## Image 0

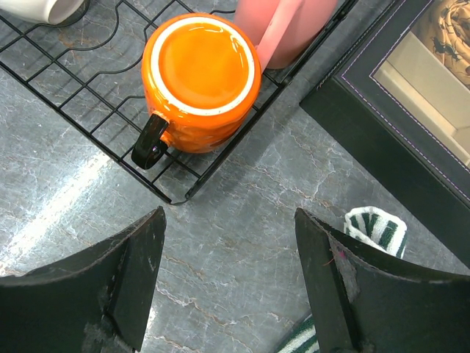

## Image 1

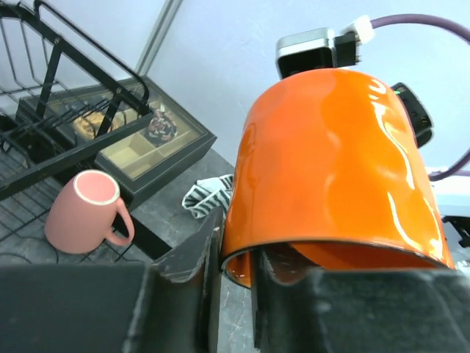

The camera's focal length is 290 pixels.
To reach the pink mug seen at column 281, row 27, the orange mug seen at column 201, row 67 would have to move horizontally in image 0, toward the right.
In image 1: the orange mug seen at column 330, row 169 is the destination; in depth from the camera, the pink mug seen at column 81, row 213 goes closer
